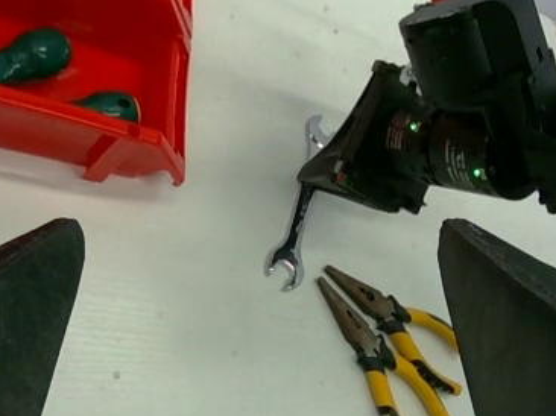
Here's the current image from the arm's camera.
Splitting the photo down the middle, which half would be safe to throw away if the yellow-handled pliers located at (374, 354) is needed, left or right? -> Left.
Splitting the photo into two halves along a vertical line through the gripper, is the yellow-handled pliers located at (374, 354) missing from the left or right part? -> Left.
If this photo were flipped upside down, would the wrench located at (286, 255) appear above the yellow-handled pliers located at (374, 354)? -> No.
